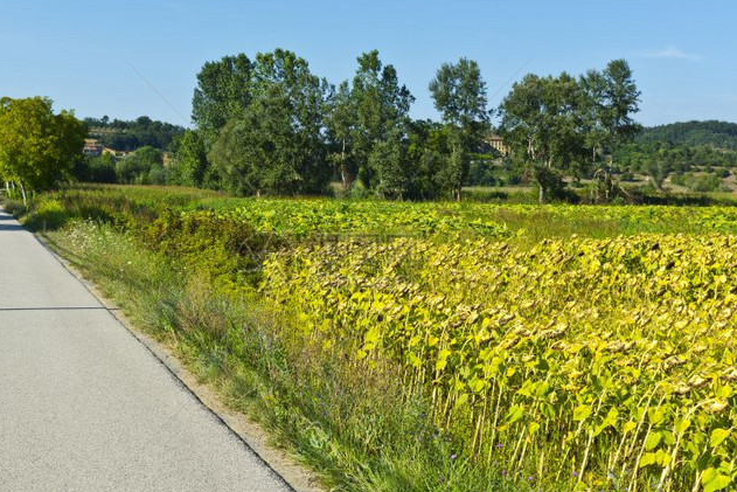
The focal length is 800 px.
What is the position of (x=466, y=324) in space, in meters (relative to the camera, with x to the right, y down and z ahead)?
(0.65, 0.52, 5.35)

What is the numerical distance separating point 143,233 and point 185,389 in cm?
1000

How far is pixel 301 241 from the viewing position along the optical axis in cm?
1504

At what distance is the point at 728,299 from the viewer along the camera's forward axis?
677 cm

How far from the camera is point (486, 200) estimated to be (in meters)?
59.5

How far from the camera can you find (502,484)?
405 centimetres

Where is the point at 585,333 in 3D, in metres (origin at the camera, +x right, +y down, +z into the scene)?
(1.51, 0.61, 5.63)

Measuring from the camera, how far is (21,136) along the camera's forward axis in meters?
41.7

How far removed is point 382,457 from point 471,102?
65906mm

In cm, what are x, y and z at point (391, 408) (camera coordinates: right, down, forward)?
(15, 104, 511)

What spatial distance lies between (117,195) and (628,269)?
114ft

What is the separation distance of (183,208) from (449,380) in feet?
93.1

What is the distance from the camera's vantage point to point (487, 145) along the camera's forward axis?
6937 cm

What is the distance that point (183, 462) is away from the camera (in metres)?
4.89

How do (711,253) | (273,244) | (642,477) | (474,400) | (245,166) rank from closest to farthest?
(642,477) < (474,400) < (711,253) < (273,244) < (245,166)

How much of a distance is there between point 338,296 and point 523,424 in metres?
2.60

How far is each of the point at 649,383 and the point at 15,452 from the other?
3856 mm

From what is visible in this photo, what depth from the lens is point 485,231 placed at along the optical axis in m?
18.4

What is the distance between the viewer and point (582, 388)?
13.7 ft

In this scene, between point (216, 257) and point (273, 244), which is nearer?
point (216, 257)

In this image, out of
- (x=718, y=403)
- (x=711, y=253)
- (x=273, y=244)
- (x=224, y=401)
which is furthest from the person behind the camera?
(x=273, y=244)

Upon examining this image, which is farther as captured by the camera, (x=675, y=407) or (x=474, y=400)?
(x=474, y=400)

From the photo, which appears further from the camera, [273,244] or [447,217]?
[447,217]
